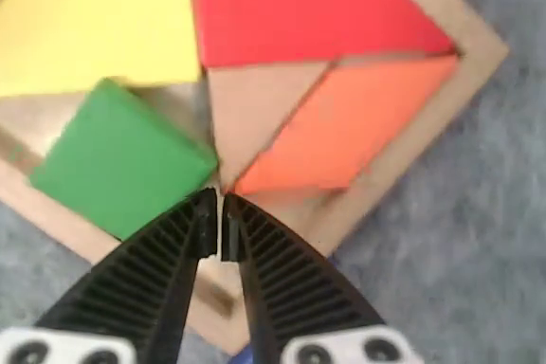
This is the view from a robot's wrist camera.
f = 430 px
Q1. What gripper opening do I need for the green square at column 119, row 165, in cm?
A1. 3.4 cm.

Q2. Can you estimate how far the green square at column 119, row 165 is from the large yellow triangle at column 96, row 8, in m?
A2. 0.041 m.

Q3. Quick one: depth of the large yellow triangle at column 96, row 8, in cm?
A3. 11.0 cm.

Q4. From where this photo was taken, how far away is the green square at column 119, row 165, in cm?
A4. 11.3 cm.

